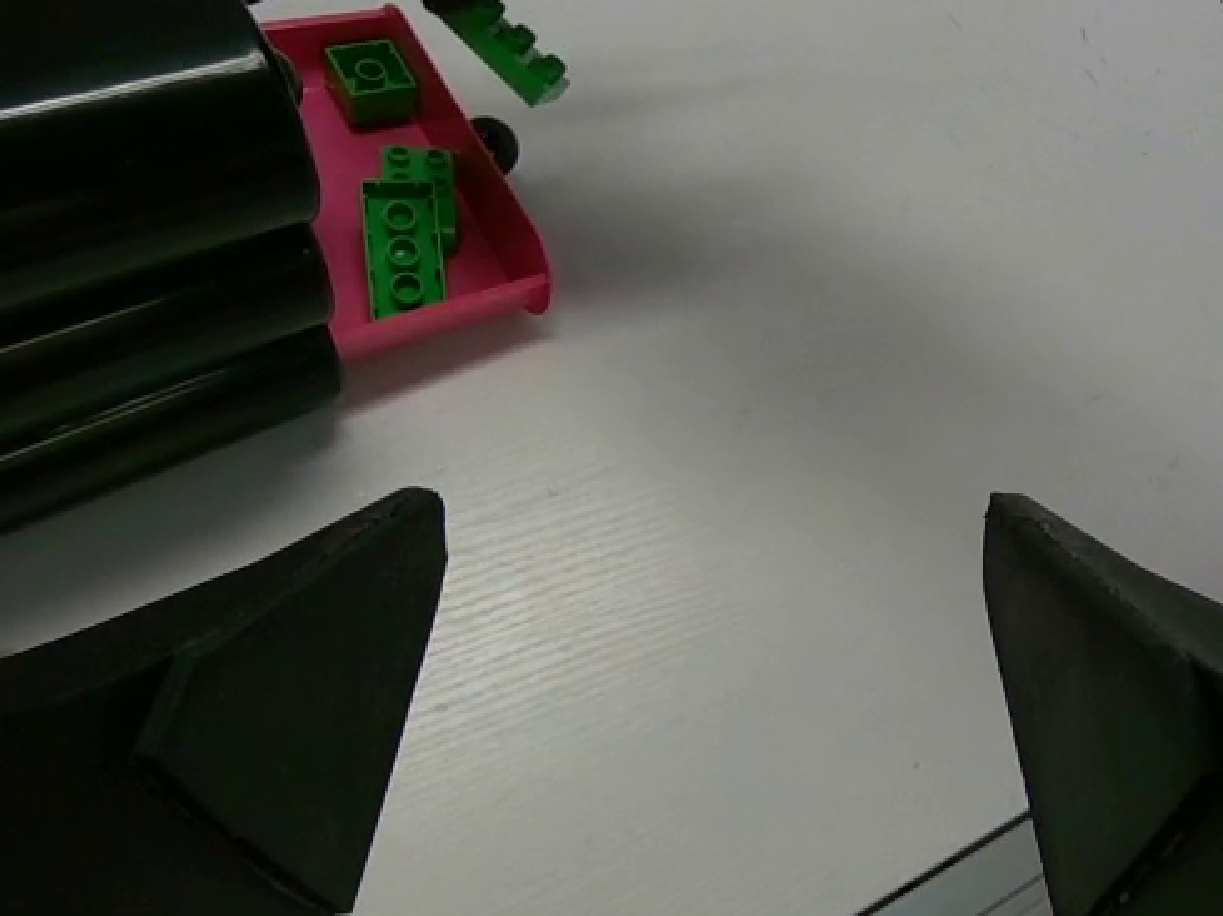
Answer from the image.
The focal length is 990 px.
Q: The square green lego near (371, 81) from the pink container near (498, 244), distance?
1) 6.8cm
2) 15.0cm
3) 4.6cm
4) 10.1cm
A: 4
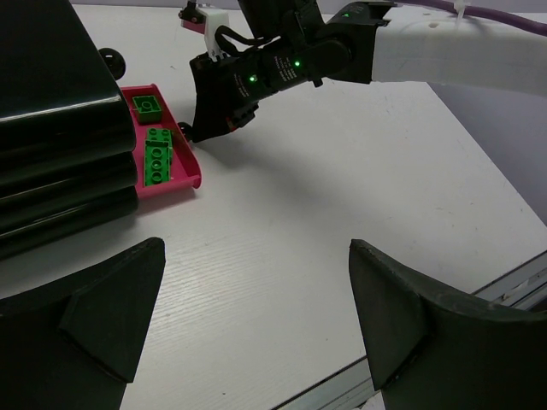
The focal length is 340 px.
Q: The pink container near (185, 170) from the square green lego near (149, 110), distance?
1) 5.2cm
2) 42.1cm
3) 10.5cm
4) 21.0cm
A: 3
